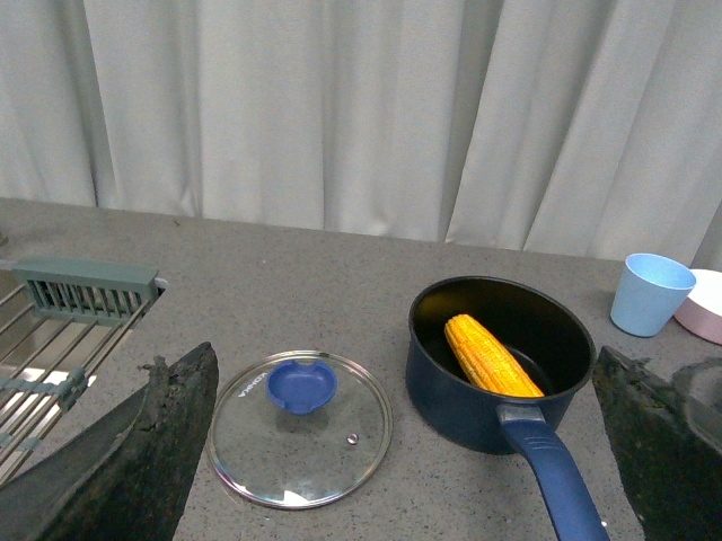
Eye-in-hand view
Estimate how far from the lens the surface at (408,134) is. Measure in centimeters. Estimated at 63.3 centimeters.
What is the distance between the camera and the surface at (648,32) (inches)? Its depth is about 21.0 inches.
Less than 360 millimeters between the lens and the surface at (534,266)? Nope
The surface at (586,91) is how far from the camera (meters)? It's about 0.569 meters away.
